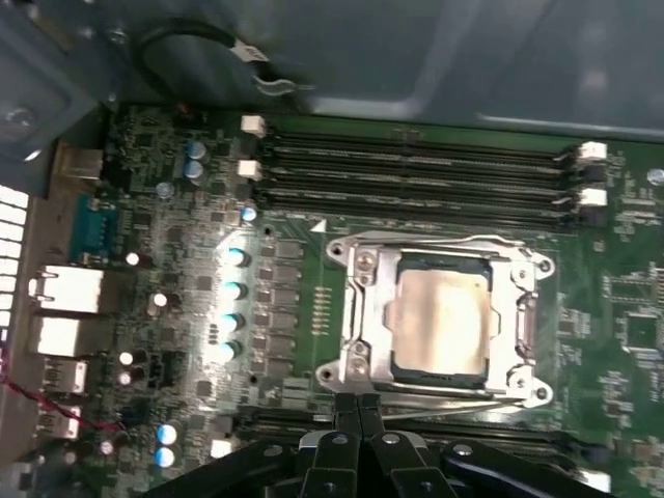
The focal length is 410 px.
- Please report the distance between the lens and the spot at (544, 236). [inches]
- About 7.4 inches
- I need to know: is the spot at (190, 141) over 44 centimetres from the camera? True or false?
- False
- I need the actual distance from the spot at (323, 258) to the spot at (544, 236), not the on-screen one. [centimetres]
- About 10.1 centimetres
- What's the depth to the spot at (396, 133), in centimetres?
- About 19.1 centimetres
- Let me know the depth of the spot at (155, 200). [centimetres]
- About 19.0 centimetres
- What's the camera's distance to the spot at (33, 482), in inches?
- About 6.1 inches
